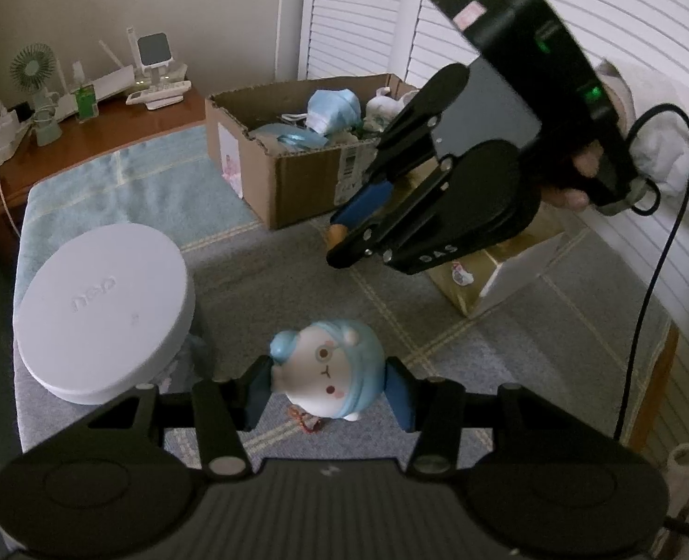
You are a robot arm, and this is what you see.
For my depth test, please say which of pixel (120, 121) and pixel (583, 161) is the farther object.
Pixel (120, 121) is the farther one.
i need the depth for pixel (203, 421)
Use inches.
Close to 2.9in.
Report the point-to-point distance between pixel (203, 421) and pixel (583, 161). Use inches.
About 6.7in, straight-line.
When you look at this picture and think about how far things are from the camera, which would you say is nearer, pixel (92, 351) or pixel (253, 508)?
That would be pixel (253, 508).
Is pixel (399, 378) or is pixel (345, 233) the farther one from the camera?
Pixel (345, 233) is further away.
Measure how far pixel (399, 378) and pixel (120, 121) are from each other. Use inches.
Best guess: 25.9in.
